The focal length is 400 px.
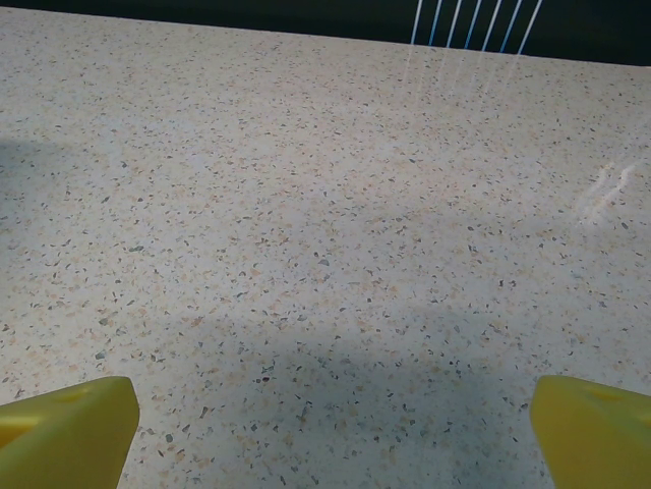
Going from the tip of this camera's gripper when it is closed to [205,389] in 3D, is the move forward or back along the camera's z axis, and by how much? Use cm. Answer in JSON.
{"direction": "forward", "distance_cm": 7.5}

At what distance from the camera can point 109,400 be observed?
3.31 inches

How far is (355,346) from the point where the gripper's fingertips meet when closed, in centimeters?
9.2

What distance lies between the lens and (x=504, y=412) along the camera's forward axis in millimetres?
168

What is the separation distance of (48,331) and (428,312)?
0.588ft

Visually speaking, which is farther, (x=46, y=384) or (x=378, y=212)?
(x=378, y=212)

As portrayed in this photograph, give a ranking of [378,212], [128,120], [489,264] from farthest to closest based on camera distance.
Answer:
[128,120] > [378,212] > [489,264]

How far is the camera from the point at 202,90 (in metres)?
0.318

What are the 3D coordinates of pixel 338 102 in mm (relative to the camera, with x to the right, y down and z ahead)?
(9, -117, 317)

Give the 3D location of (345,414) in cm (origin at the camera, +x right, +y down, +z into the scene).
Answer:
(0.8, 6.8, 16.5)

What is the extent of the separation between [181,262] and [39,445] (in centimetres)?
14.9

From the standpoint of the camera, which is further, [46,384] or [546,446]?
[46,384]

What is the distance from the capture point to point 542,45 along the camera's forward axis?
40.6 cm

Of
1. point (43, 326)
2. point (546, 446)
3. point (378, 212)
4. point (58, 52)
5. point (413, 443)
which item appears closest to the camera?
point (546, 446)

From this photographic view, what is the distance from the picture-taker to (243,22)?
42.3 centimetres

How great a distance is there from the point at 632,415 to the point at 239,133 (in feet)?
0.877

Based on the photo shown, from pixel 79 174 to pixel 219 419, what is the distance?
18.3 centimetres

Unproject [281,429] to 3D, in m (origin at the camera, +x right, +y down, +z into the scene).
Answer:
(-0.018, 0.073, 0.160)

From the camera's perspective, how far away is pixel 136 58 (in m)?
0.347

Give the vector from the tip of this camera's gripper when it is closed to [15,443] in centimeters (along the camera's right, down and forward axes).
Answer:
(-5.1, -0.4, -3.0)

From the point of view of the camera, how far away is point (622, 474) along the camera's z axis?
0.067m

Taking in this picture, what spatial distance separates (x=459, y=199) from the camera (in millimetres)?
251

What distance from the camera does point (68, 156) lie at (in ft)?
0.848

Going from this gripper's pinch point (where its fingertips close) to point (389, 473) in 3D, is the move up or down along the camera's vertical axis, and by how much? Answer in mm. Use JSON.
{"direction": "down", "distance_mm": 51}

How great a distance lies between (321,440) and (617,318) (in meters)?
0.162

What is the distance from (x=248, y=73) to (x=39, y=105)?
16.0 centimetres

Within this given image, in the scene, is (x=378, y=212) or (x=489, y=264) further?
(x=378, y=212)
